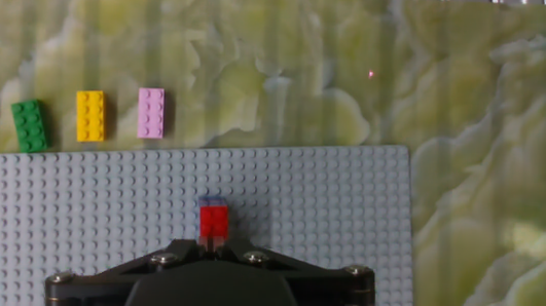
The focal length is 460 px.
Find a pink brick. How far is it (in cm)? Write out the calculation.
Pixel: (151, 96)
Edges: (150, 138), (152, 89)
Apparent size = sqrt((152 - 150)^2 + (138 - 89)^2) = 49 px
True size ≈ 3.1 cm
Depth = focal length * true size / apparent size = 460 * 3.1 / 49 = 29.1 cm
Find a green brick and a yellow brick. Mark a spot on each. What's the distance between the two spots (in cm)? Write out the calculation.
Green brick: at (26, 110), depth ≈ 28.8 cm
Yellow brick: at (89, 99), depth ≈ 29.1 cm
Gap across the image ≈ 3.9 cm
Depth gap = 29.1 - 28.8 = 0.3 cm
Total distance = sqrt(gap across the image^2 + depth gap^2) = sqrt(3.9^2 + 0.3^2) = 3.9 cm
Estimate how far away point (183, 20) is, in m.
0.308
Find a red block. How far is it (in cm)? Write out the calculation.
Pixel: (213, 219)
Edges: (199, 222), (227, 222)
Apparent size = 227 - 199 = 28 px
True size ≈ 1.6 cm
Depth = focal length * true size / apparent size = 460 * 1.6 / 28 = 26.3 cm
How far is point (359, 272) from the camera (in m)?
0.123
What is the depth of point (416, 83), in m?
0.318
